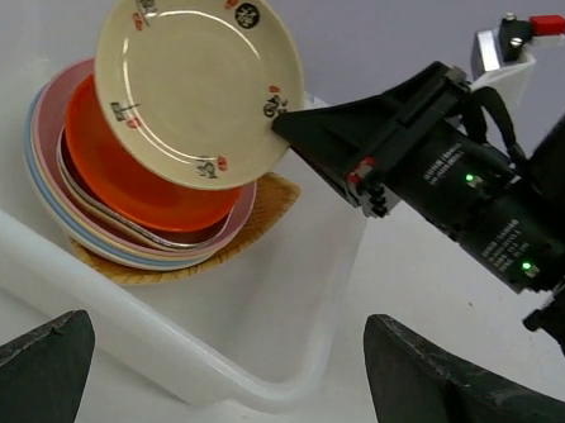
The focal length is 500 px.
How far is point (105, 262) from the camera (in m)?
0.395
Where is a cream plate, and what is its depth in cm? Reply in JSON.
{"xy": [191, 80], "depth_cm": 36.1}
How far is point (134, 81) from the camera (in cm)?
34.2
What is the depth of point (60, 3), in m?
0.478
